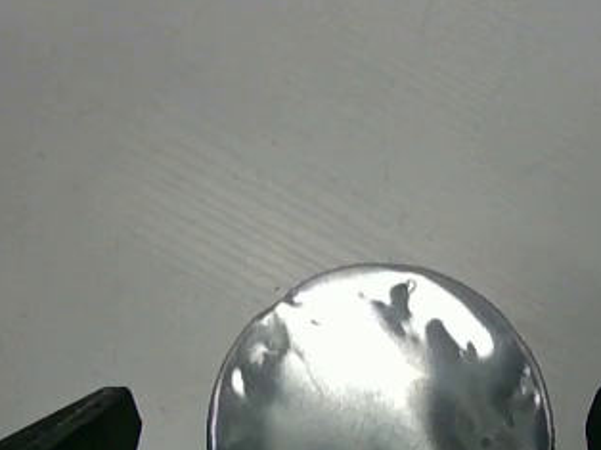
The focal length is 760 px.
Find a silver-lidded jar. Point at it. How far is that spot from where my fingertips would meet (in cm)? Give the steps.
Where the fingertips would meet: pixel (357, 405), depth ≈ 14.9 cm
Silver-lidded jar: pixel (378, 439), depth ≈ 12.0 cm
Forward = object depth − fingertip depth = 12.0 − 14.9 = -2.9 cm
Right of the fingertips ≈ 0.3 cm
Down from the fingertips ≈ 0.1 cm
Distance = √(forward² + right² + down²) = √((-2.9)² + 0.3² + 0.1²) = 2.9 cm
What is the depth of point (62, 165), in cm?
29.2
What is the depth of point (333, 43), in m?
0.290
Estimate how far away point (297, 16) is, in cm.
29.3
